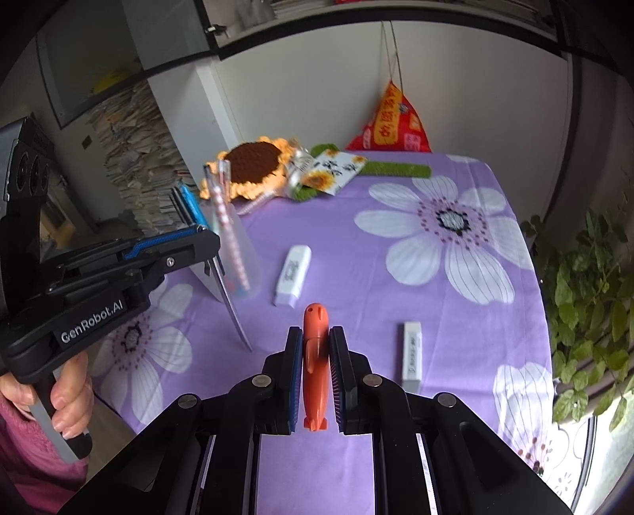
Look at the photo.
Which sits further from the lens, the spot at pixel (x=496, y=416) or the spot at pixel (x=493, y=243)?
the spot at pixel (x=493, y=243)

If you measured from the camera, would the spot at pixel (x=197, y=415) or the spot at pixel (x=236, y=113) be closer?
the spot at pixel (x=197, y=415)

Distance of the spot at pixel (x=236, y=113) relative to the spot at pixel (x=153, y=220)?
1.044 m

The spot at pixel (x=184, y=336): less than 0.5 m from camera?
yes

